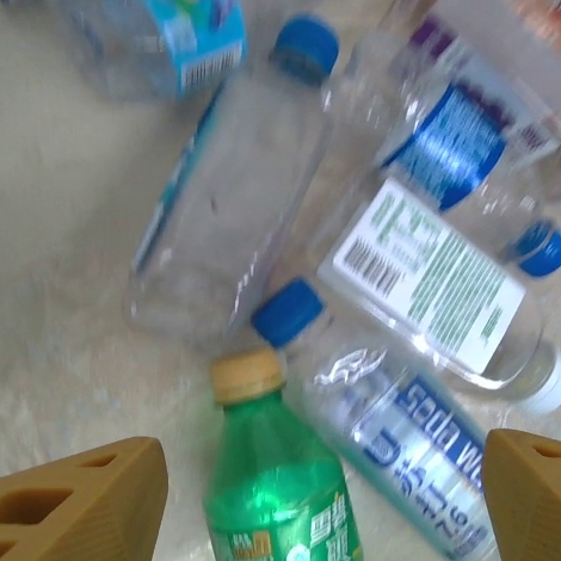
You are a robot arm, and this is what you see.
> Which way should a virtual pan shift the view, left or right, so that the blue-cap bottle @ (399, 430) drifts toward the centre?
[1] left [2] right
[2]
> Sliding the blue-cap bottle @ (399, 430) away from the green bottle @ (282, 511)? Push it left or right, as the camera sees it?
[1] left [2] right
[2]
